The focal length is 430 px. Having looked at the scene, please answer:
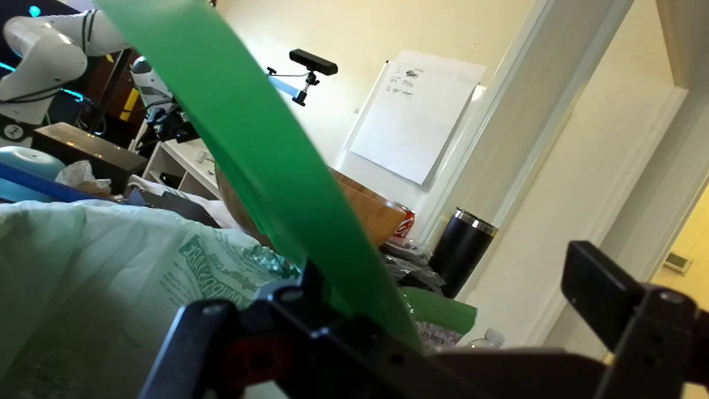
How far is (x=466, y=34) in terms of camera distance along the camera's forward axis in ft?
7.083

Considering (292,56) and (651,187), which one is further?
(651,187)

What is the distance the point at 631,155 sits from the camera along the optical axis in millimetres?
1516

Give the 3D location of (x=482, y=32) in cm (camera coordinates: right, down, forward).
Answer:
(62.8, -81.9, 210.9)

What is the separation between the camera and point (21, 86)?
109.0 centimetres

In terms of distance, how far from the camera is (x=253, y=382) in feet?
0.373

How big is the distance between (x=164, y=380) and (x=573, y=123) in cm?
184.8

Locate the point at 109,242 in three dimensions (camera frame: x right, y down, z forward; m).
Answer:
(-0.143, 0.025, 0.255)

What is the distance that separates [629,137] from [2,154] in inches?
68.57

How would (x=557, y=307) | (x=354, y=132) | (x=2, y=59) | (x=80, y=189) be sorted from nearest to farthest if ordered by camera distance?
(x=80, y=189) < (x=2, y=59) < (x=557, y=307) < (x=354, y=132)

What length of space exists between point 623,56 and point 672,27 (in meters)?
0.461

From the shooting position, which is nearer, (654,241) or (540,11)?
(540,11)

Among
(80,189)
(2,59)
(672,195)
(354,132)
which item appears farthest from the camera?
(354,132)

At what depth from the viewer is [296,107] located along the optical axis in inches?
112.58

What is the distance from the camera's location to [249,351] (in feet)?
0.369

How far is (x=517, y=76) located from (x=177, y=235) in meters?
0.759

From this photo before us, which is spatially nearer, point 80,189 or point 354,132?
point 80,189

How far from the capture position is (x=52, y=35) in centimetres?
107.7

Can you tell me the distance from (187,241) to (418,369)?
22.2 cm

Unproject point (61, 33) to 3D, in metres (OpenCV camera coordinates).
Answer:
(-0.738, -0.418, 1.113)

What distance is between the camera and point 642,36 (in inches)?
62.62

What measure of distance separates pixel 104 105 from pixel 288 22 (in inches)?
78.40

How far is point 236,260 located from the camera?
27.8cm
